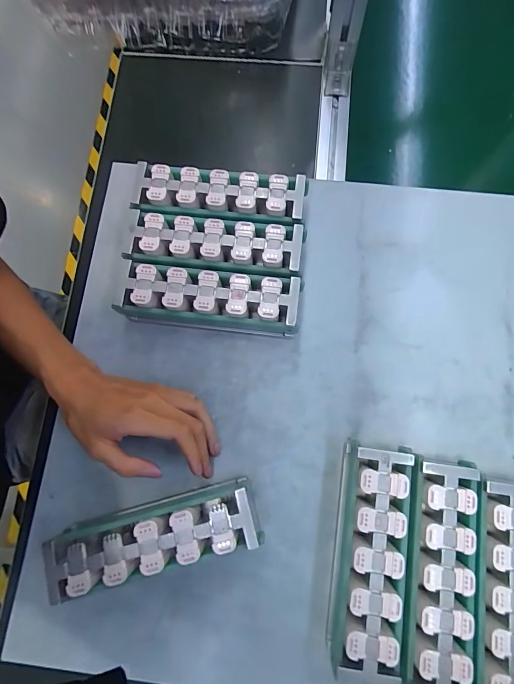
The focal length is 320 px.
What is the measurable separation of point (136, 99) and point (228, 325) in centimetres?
46.8

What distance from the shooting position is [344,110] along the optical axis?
0.47 meters

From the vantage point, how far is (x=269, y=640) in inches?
11.81

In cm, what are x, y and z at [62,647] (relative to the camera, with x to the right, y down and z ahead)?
(-19.1, 30.1, 31.4)

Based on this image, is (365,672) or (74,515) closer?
(365,672)

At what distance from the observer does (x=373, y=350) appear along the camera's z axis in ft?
1.18

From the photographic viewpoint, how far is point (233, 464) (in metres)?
0.34

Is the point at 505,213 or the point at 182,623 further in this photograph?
the point at 505,213

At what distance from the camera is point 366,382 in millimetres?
348

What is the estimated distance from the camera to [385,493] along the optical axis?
0.28 m

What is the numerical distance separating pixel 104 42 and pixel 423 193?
52.0 cm

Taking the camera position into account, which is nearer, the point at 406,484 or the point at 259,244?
the point at 406,484

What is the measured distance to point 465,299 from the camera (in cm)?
36.7

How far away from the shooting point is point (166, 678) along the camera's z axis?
301 millimetres

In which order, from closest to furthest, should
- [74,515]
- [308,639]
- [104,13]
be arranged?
1. [308,639]
2. [74,515]
3. [104,13]

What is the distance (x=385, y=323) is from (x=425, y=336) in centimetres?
4.6

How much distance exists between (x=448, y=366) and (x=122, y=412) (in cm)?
33.9

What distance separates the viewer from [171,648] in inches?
12.05

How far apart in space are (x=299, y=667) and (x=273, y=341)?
317 millimetres

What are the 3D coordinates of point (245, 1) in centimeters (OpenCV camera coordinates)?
(-1.4, -43.9, 43.2)

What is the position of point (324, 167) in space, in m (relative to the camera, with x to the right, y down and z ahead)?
(0.094, -0.242, 0.455)

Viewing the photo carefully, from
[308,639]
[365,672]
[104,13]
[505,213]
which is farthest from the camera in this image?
[104,13]

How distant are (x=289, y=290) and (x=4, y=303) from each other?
0.31 meters
